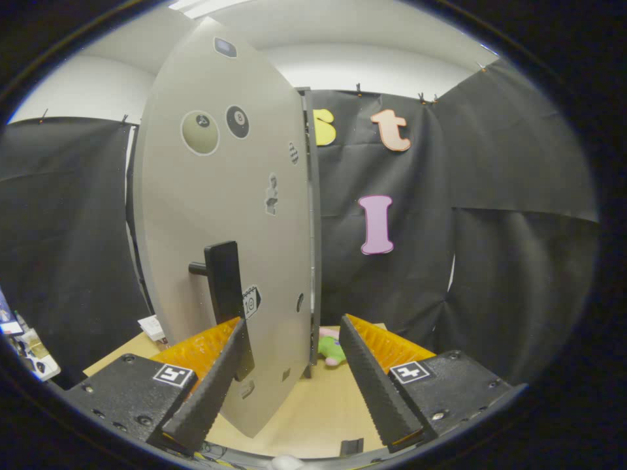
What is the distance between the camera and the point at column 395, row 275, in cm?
86.8 cm

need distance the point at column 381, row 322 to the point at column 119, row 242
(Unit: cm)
142.3 cm

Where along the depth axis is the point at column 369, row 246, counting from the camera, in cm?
86.3 cm

